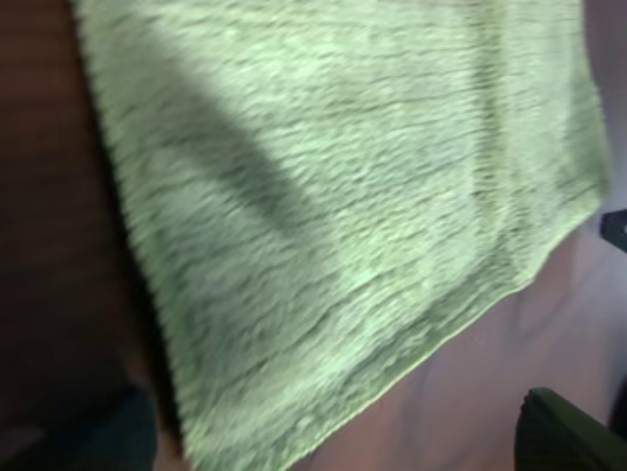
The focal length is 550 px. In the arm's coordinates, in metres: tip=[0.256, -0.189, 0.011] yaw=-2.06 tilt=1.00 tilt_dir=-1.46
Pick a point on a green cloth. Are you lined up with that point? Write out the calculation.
Green cloth: pixel (344, 90)
Spot straight below the gripper: (236, 390)
Error right in the picture: about 0.037 m
Error up in the picture: about 0.069 m
Picture right, in the arm's axes = (cos(yaw), sin(yaw)) = (cos(-2.06), sin(-2.06)) = (-0.470, -0.883)
Picture up, in the arm's axes = (-sin(yaw), cos(yaw)) = (0.883, -0.470)
Move = error right * picture right + error up * picture up = 0.037 * (-0.470, -0.883) + 0.069 * (0.883, -0.470) = (0.044, -0.065) m
Goal = tip + move = (0.256, -0.189) + (0.044, -0.065) = (0.300, -0.254) m
Length of the move = sqrt(0.044^2 + (-0.065)^2) = 0.078 m
Lined up (within 0.02 m)? 0.078 >= 0.02, so no
